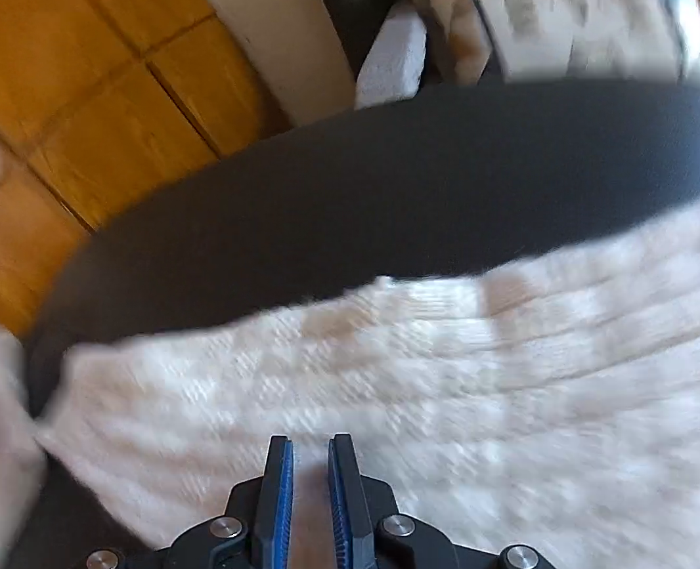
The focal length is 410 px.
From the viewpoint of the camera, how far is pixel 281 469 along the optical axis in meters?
0.09

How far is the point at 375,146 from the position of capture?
270 mm

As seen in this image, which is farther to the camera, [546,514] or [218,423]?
[218,423]

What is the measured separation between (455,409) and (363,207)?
13.4cm

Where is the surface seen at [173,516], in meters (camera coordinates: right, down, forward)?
(-0.071, 0.093, 0.131)

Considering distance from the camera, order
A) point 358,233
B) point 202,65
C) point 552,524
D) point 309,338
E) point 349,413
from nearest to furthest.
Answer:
point 552,524, point 349,413, point 309,338, point 358,233, point 202,65

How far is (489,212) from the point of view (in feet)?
0.60

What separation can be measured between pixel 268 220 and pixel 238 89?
0.89 metres

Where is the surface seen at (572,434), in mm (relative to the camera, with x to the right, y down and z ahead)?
(70, 43, 103)

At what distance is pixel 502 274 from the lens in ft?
0.51

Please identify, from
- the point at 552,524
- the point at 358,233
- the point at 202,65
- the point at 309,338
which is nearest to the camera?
the point at 552,524

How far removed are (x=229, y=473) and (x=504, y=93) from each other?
0.29 metres

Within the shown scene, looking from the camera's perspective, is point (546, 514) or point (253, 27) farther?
point (253, 27)

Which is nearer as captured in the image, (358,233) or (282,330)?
(282,330)

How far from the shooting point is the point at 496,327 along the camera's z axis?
140 millimetres

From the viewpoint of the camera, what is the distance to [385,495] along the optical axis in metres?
0.09

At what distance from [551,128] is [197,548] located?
0.850 feet

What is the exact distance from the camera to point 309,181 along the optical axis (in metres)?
0.27

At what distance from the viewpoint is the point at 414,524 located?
0.07 metres

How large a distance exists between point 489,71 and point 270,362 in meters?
0.57

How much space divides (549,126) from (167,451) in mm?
272

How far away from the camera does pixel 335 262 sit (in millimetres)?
202

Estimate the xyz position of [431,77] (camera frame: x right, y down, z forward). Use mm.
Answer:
(151, -368, 633)
